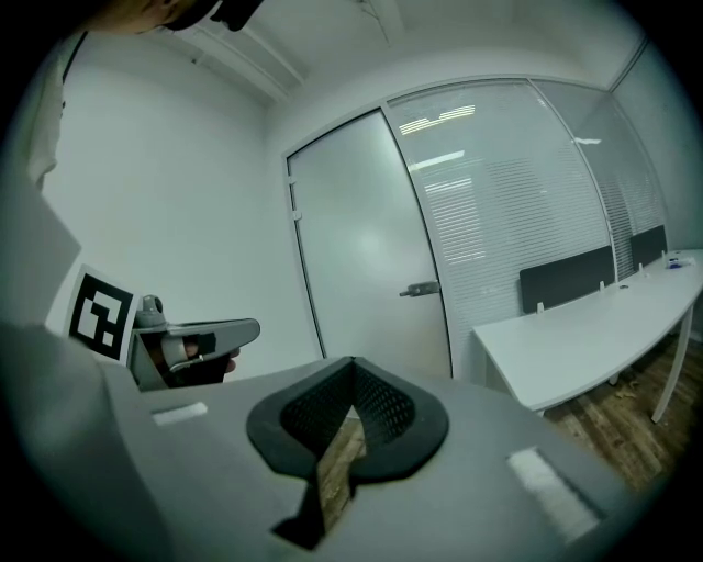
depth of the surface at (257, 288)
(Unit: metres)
1.072 metres

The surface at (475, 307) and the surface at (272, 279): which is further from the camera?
The surface at (272, 279)

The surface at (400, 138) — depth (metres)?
0.850 metres

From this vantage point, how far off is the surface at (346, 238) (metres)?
1.037 metres

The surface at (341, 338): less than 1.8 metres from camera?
Yes

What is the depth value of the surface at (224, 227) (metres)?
0.947 metres

